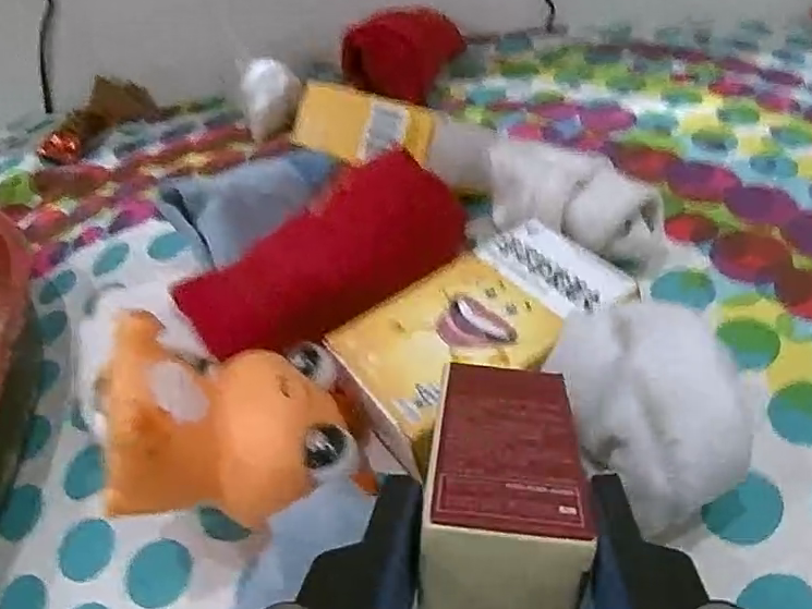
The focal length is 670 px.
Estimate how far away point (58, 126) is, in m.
0.396
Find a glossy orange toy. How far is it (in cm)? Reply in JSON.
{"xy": [233, 434], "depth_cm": 15.7}
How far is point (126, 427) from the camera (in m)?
0.133
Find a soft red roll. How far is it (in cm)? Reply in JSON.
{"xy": [337, 259], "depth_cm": 20.8}
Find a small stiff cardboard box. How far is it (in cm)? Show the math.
Position in the image: (508, 499)
Endpoints: (423, 502), (589, 515)
Size in the image = sqrt((589 - 423)**2 + (515 - 502)**2) = 167 px
Actual size ~ 2.5 cm
Distance from the camera = focal length * actual size / size in the image = 670 * 2.5 / 167 = 10.0 cm
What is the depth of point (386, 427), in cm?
18.2
